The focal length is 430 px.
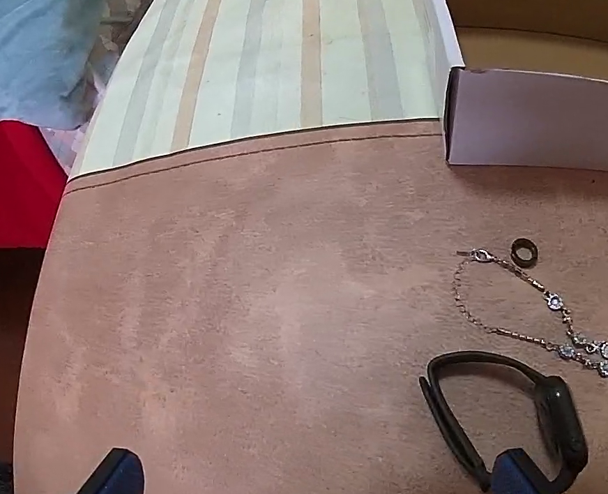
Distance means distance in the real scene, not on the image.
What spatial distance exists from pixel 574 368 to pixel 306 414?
0.125 m

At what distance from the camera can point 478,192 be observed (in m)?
0.201

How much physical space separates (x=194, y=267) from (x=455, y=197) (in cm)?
13.7

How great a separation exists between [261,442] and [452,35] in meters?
0.194

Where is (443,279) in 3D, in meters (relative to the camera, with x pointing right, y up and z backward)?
(0.064, -0.014, -0.188)

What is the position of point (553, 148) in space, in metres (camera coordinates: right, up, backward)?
(0.122, 0.054, -0.183)

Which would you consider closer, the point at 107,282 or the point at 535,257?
the point at 535,257

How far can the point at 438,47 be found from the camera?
0.178 m

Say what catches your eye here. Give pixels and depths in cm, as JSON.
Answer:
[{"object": "striped counter", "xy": [284, 35], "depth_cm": 27.8}, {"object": "white box", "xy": [591, 124], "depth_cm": 16.0}, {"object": "black watch", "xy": [506, 405], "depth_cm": 16.0}]

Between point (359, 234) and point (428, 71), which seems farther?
point (428, 71)

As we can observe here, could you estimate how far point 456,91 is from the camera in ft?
0.522

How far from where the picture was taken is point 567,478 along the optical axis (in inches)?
5.29

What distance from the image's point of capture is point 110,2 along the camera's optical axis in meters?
0.393

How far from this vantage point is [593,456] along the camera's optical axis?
0.140 metres

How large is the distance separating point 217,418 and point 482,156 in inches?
7.18

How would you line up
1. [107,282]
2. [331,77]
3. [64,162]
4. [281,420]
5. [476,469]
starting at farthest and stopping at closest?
1. [64,162]
2. [331,77]
3. [107,282]
4. [281,420]
5. [476,469]

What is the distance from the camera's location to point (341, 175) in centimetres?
22.1

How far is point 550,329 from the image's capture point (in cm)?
16.8
